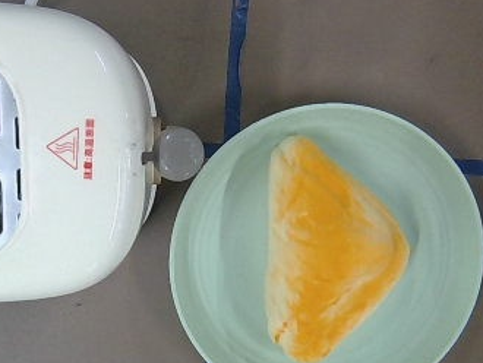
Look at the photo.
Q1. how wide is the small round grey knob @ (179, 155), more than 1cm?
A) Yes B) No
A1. A) Yes

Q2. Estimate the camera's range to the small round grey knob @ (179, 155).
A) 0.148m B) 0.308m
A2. B) 0.308m

